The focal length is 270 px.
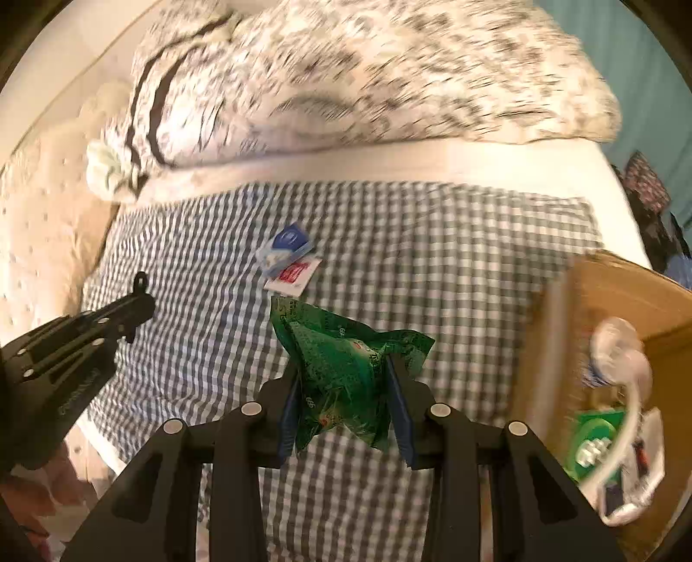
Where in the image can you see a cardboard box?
[614, 294]

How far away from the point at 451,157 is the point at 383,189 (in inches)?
5.21

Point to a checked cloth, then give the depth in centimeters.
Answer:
(389,242), 32.7 centimeters

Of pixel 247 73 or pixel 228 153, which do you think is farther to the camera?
pixel 228 153

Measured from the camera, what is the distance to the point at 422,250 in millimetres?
309

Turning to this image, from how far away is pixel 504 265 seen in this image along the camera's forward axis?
0.275 m

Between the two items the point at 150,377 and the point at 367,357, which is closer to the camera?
the point at 367,357

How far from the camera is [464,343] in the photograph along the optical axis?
0.864 feet

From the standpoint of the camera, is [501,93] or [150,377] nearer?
[501,93]

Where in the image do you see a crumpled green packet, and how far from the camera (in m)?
(341,363), 0.101 m

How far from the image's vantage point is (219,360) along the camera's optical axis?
0.319m

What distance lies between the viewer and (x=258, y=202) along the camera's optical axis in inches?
15.90

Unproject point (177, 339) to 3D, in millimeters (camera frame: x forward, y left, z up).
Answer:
(346, 258, -76)

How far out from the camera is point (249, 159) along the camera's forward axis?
18.54 inches

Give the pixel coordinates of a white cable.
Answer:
[632,414]

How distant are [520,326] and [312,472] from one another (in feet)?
0.927

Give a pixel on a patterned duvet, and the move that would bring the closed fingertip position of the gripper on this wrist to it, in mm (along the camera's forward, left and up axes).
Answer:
(367, 73), offset (176, -32, 364)

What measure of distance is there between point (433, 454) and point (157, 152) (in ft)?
2.043

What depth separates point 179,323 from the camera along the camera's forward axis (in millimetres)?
357

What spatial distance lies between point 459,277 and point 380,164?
219 mm

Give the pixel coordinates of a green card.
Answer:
[594,436]

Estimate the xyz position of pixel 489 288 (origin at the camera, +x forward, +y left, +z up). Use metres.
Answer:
(0.274, -0.164, 0.002)

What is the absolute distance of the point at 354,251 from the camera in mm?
334
